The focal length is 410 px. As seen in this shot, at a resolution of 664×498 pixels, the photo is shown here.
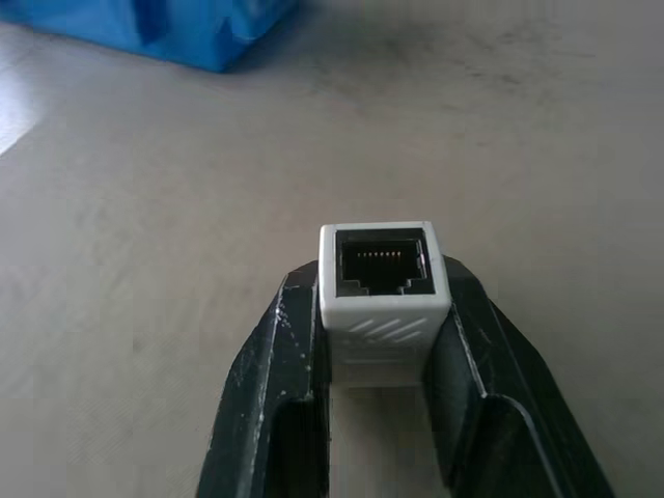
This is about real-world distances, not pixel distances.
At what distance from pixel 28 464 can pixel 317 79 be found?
160 millimetres

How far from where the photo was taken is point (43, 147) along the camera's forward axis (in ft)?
0.49

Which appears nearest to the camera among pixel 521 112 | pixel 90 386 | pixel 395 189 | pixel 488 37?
pixel 90 386

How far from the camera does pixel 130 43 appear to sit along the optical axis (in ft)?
0.57

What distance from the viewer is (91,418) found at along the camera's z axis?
0.290ft

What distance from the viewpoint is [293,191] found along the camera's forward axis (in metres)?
0.13

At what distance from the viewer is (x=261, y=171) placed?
13.8cm

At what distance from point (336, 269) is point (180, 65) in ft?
0.51

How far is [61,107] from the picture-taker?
166 mm

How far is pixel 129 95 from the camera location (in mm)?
169

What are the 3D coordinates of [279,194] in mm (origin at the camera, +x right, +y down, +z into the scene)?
(-17, -18, 131)

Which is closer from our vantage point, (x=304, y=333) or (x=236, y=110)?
(x=304, y=333)

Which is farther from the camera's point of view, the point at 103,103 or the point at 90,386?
the point at 103,103

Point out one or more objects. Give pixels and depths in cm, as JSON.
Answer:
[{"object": "white coupler", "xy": [383, 316], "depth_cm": 6.9}]

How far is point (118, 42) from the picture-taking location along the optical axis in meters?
0.17

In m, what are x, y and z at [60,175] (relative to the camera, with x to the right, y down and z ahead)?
(-0.094, -0.026, 0.140)

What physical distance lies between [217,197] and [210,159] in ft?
0.07

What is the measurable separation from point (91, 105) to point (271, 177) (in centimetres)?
9.1
